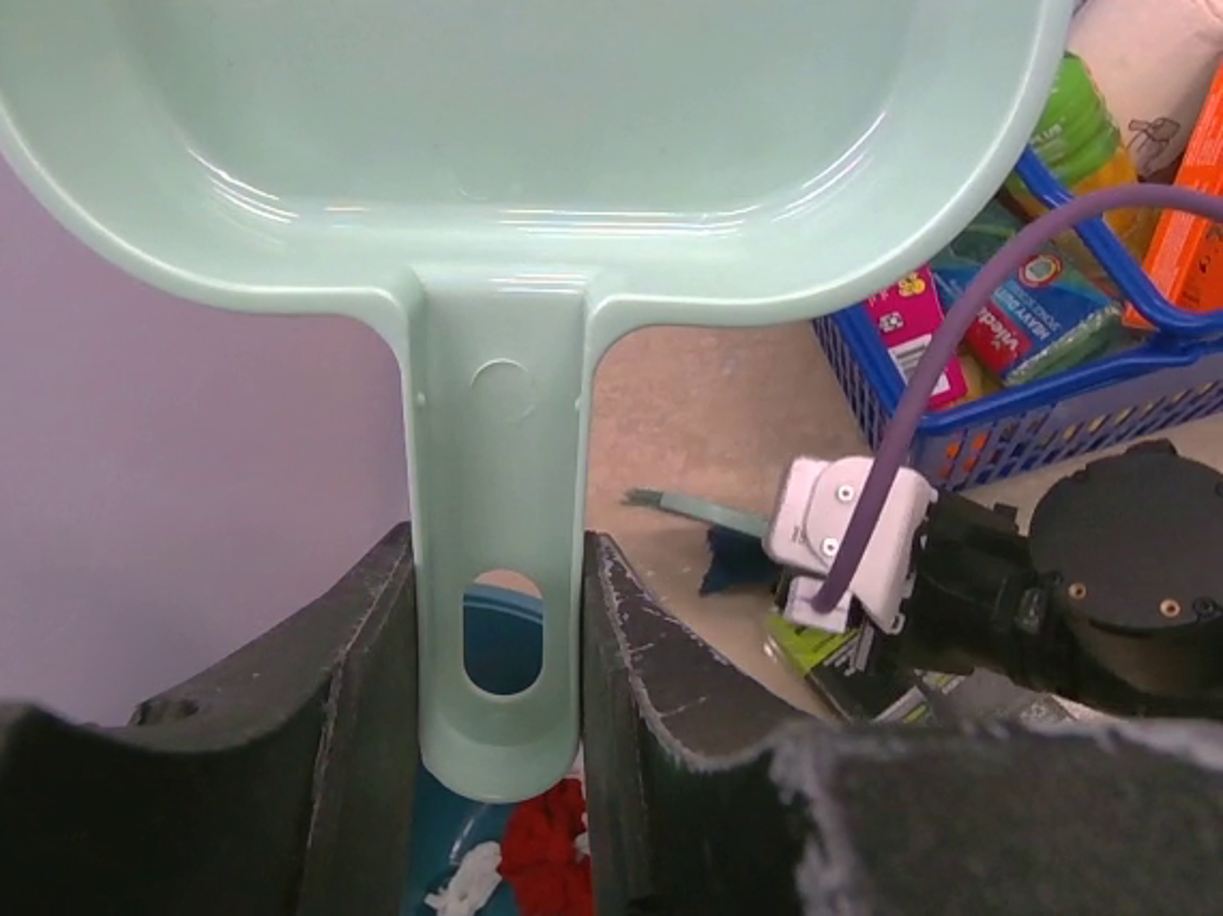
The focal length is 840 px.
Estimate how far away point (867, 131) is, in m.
0.13
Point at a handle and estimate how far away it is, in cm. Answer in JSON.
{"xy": [496, 363], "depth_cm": 12.0}
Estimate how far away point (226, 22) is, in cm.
12.7
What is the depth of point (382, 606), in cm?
10.3
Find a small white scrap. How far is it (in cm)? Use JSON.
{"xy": [477, 878], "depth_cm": 52.2}
